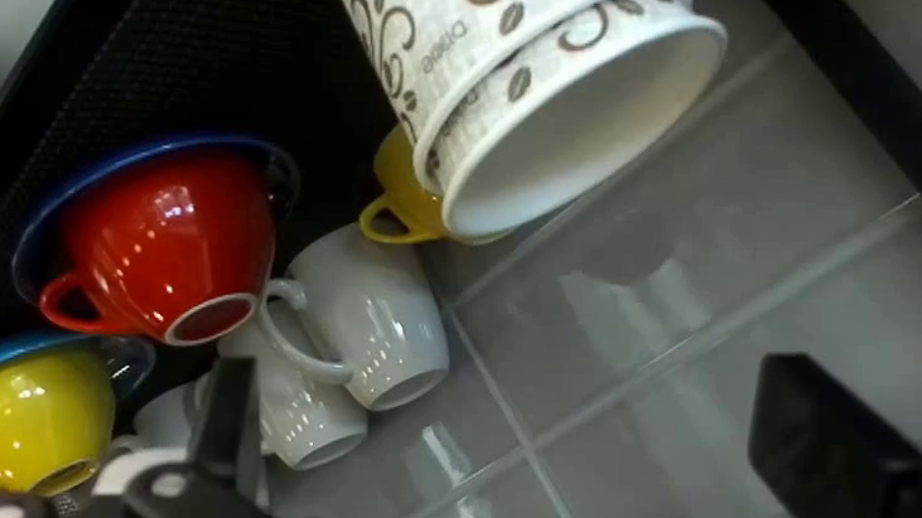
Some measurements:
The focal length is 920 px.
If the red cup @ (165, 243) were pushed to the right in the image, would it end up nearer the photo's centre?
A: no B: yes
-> B
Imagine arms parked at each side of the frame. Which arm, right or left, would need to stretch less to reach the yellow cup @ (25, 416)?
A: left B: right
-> A
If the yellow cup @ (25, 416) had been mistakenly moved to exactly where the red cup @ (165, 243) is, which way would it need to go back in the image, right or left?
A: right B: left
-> B
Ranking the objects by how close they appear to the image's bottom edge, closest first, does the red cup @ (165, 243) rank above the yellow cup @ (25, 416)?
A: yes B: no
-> B
